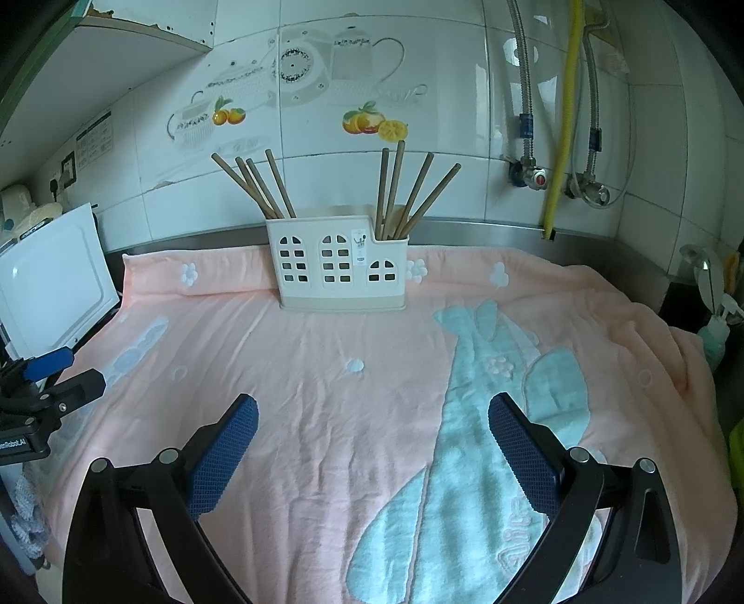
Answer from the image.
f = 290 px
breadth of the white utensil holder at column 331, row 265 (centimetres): 18.9
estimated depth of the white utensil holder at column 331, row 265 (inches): 15.1
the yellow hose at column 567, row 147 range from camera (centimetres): 32.7
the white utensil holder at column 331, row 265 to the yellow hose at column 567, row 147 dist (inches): 17.0
